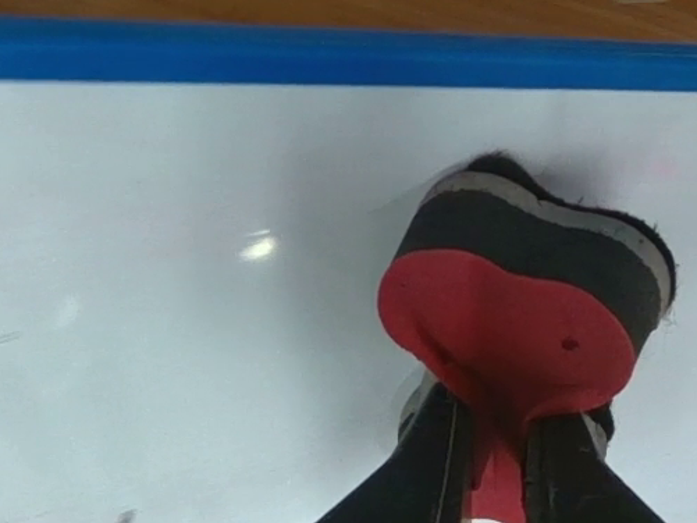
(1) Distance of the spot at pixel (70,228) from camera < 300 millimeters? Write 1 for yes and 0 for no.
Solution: 1
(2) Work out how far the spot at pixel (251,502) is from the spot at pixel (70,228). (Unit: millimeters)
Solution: 73 millimeters
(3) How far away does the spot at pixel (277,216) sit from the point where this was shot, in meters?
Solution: 0.138 meters
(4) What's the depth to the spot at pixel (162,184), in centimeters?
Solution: 13.3 centimeters
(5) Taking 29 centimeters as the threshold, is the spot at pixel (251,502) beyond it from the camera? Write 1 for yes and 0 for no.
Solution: 0
